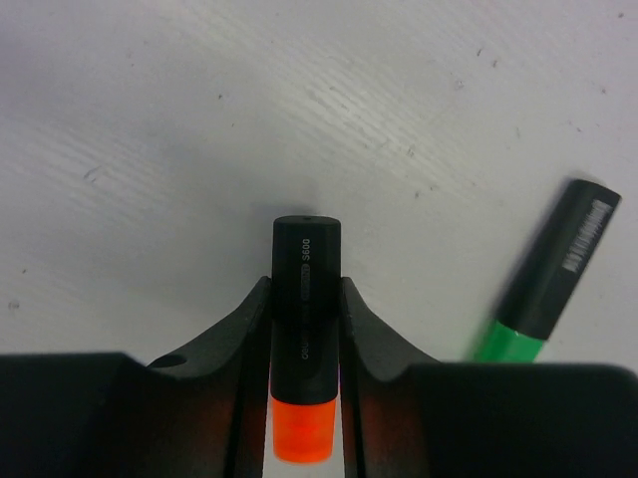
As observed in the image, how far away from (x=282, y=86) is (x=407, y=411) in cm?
12.5

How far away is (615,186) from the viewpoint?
17.6cm

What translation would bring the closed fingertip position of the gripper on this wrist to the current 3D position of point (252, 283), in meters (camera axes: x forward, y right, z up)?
(0.013, -0.022, 0.007)

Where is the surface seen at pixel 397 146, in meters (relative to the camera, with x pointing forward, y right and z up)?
(0.153, 0.028, 0.038)

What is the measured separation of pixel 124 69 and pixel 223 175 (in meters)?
0.05

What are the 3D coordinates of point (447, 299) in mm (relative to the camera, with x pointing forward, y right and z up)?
(179, 56, -26)

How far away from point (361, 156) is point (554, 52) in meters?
0.09

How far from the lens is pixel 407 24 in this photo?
0.459ft

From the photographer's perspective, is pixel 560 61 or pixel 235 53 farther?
pixel 560 61

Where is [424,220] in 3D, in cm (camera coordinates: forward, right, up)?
(16.5, 4.2, 0.9)

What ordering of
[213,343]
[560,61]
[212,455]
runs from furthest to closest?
[560,61] > [213,343] > [212,455]

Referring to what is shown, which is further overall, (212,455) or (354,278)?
(354,278)

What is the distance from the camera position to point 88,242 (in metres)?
0.14

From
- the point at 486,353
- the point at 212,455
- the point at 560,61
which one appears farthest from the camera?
the point at 486,353

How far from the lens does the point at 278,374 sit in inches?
5.83

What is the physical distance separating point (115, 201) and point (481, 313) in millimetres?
165

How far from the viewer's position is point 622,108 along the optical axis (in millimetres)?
164

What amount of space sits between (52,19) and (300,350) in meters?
0.14

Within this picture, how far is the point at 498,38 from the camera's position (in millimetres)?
147

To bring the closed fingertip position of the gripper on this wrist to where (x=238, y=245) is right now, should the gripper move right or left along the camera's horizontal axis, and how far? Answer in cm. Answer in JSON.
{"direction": "left", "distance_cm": 2.6}

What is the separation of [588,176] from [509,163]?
0.133 feet

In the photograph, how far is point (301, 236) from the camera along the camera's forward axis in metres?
0.13

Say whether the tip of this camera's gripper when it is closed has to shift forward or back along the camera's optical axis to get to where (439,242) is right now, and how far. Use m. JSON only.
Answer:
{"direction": "forward", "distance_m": 0.021}

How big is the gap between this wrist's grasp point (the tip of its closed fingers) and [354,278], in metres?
0.03

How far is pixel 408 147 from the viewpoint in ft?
0.51

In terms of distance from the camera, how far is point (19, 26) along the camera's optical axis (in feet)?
0.40

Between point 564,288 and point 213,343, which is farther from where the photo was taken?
point 564,288
